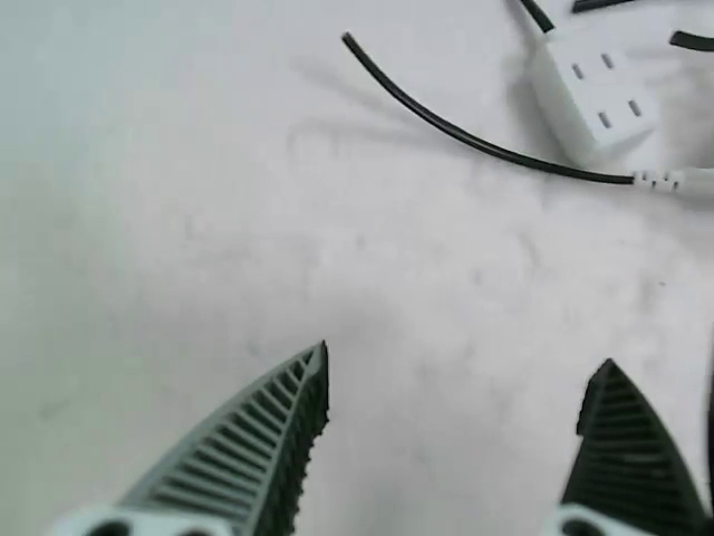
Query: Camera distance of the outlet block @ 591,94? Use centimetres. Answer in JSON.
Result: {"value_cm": 18.7}
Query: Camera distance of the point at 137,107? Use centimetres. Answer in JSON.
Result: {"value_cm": 21.7}
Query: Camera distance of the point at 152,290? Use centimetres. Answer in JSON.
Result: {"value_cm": 20.1}
